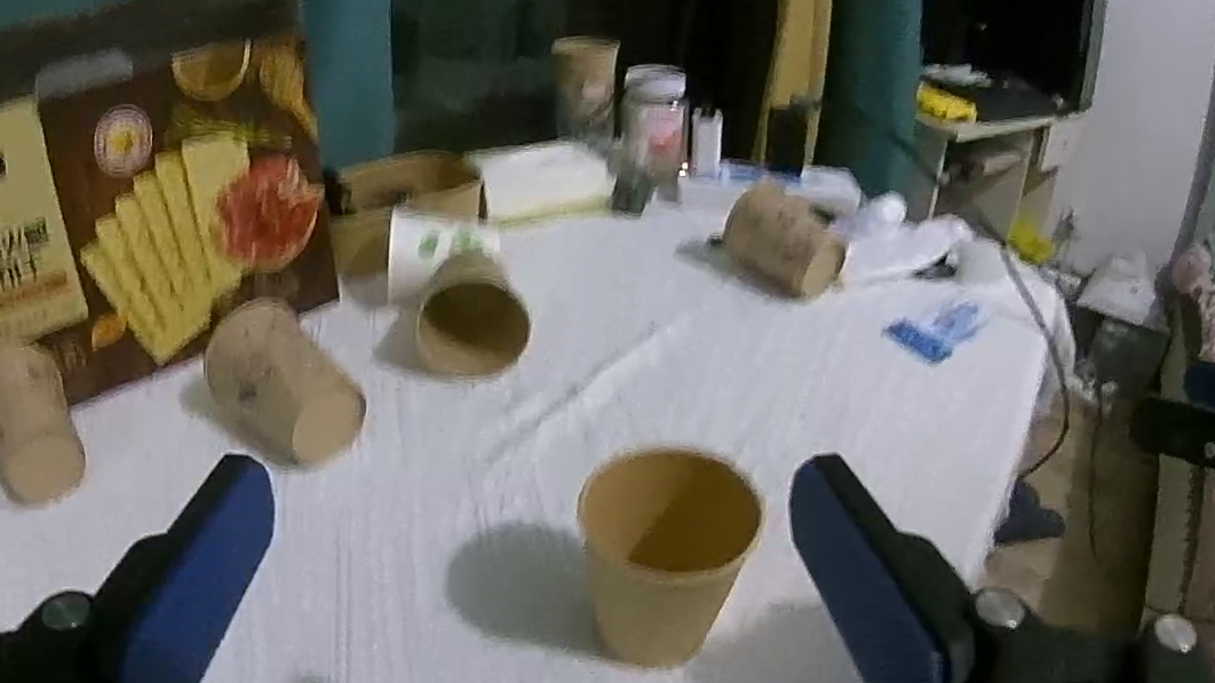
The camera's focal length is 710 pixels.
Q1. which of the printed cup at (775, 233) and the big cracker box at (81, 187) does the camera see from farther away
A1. The printed cup.

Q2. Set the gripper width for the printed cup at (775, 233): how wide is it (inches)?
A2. 2.8 in.

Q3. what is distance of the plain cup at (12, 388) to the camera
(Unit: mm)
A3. 333 mm.

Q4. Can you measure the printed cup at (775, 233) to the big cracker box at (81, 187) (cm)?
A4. 49.7 cm.

